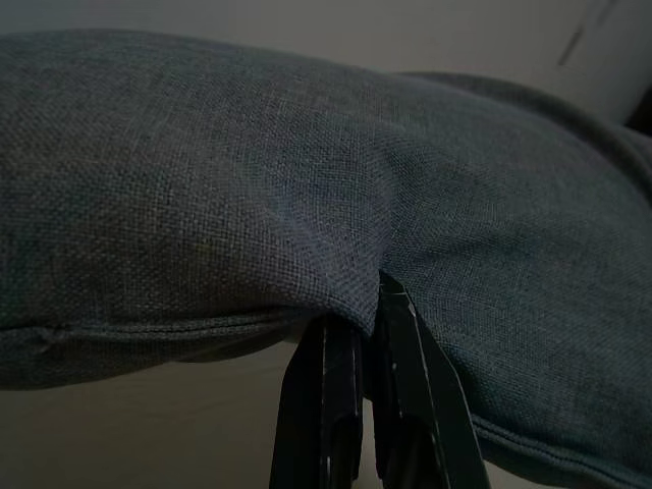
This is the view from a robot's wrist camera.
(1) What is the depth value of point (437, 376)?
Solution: About 7 centimeters.
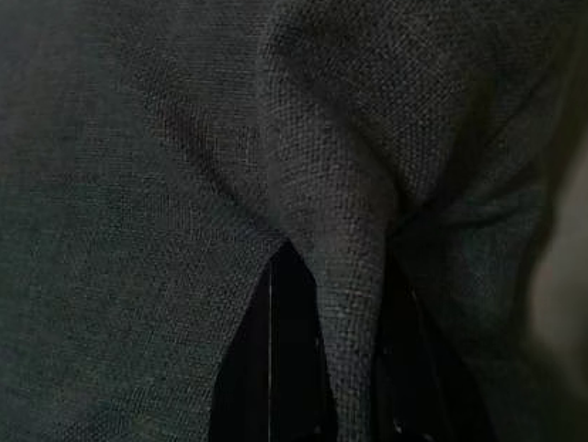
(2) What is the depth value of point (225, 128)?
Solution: About 11 centimeters.
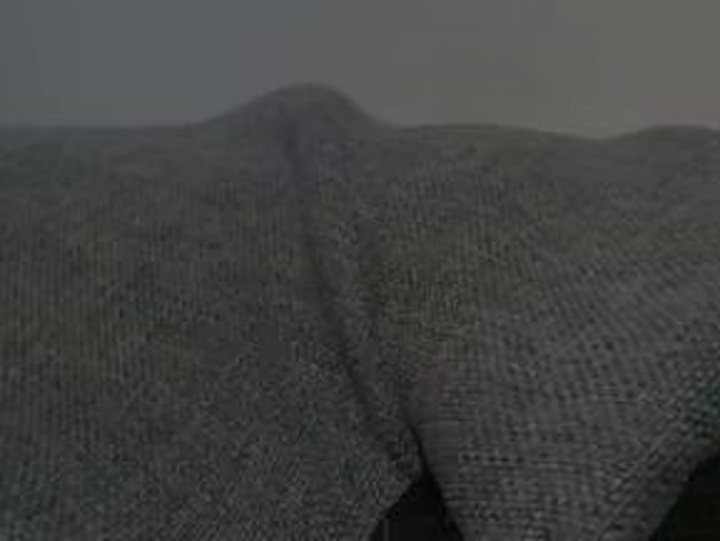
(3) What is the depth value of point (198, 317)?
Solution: About 13 centimeters.
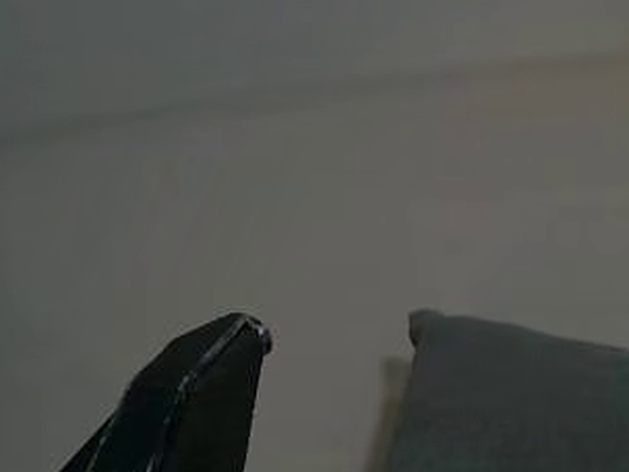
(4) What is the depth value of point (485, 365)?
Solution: About 38 centimeters.
